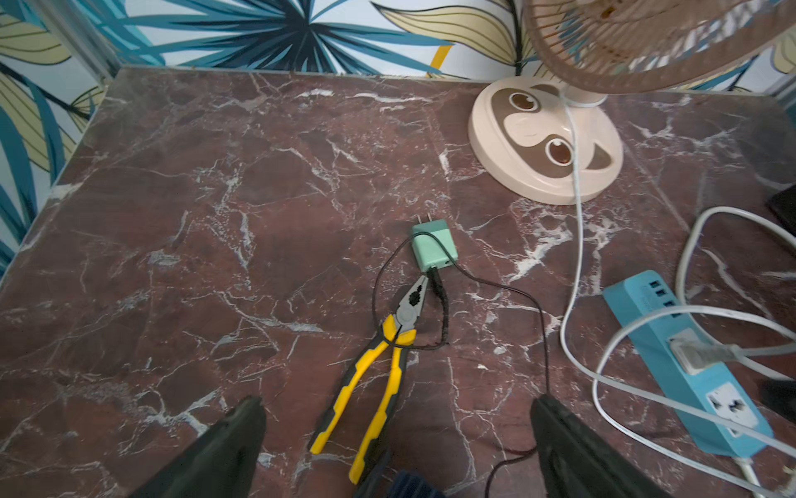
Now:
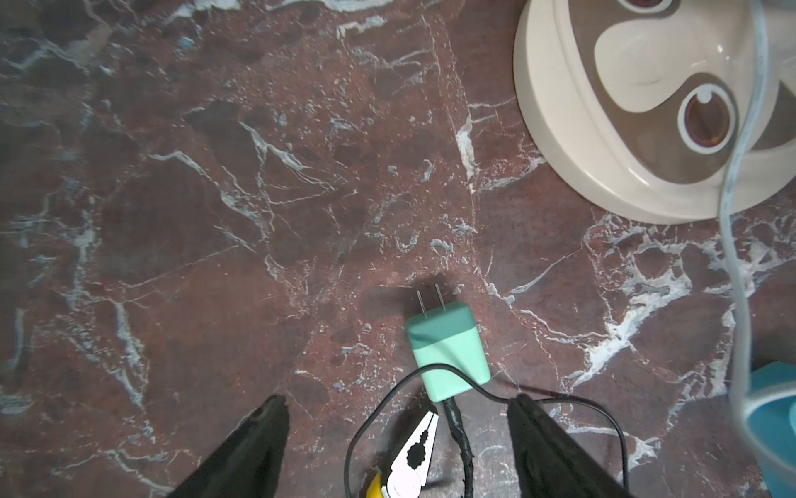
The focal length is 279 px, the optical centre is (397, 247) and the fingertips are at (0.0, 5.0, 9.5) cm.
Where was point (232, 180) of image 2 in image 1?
[319, 163]
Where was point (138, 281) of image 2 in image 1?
[258, 203]
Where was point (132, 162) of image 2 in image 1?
[266, 150]
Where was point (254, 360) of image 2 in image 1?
[318, 250]
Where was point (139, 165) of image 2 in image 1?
[269, 152]
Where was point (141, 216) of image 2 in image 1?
[266, 174]
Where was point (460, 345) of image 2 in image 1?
[441, 235]
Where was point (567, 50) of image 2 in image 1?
[491, 121]
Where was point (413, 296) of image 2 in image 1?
[415, 223]
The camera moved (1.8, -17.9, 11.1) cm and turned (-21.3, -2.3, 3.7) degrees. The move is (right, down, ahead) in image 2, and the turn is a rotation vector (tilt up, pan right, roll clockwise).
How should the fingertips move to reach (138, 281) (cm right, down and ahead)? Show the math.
Match in image 1: (258, 203)
Lens distortion: small
Corrected for the turn = (258, 203) rotated by (21.3, 2.3, -3.7) degrees = (248, 97)
Parallax in y = 97 - 281 = -184 px
Pixels from centre = 97 - 247 = -150 px
Depth = (focal length * move down - pixels from centre * move ahead) / parallax = (279 * (-17.9) - (-150) * 11.1) / (-184) = (-4994.1 - (-1665)) / (-184) = -3329.1 / (-184) = 18.1 cm
Right of the camera ~ -16.9 cm
Down from the camera ~ 2.0 cm
Offset = (right, down, depth) - fingertips = (-16.9, 2.0, 18.1) - (0.0, 5.0, 9.5) = (-16.9, -3.0, 8.6) cm
Between the fingers? no
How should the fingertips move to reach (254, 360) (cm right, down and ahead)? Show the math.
Match in image 1: (318, 250)
Lens distortion: small
Corrected for the turn = (318, 250) rotated by (21.3, 2.3, -3.7) degrees = (322, 148)
Parallax in y = 148 - 360 = -212 px
Pixels from centre = 148 - 247 = -99 px
Depth = (focal length * move down - pixels from centre * move ahead) / parallax = (279 * (-17.9) - (-99) * 11.1) / (-212) = (-4994.1 - (-1098.9)) / (-212) = -3895.2 / (-212) = 18.4 cm
Right of the camera ~ -9.5 cm
Down from the camera ~ 6.9 cm
Offset = (right, down, depth) - fingertips = (-9.5, 6.9, 18.4) - (0.0, 5.0, 9.5) = (-9.5, 1.9, 8.9) cm
Between the fingers? no
